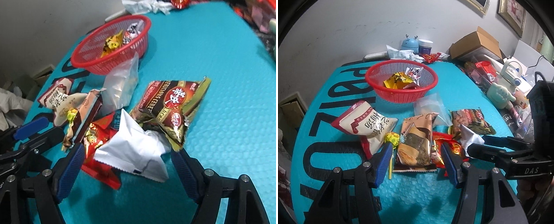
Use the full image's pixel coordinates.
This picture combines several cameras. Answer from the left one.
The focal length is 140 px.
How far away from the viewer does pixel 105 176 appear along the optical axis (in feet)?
0.46

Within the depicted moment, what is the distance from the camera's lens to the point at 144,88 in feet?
0.68

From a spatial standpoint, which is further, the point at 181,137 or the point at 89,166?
the point at 89,166

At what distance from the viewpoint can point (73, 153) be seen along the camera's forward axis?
3.58 inches

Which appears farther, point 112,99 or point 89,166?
point 112,99

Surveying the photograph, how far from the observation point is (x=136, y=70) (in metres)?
0.20

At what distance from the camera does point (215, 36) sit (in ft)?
0.66

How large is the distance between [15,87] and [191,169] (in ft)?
4.42

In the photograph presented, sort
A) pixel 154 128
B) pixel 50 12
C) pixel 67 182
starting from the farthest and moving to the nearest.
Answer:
pixel 50 12 > pixel 154 128 > pixel 67 182

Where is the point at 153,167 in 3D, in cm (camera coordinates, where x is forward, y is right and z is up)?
(12.2, 1.5, -5.3)

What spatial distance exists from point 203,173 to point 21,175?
5.21 inches

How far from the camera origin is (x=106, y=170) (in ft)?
0.46

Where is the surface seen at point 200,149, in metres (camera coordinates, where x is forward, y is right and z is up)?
(0.132, 0.067, -0.040)

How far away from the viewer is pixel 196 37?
219 mm

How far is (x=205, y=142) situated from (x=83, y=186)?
0.16m

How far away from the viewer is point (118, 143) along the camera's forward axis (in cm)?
11.7

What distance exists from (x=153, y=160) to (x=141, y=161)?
0.01 meters
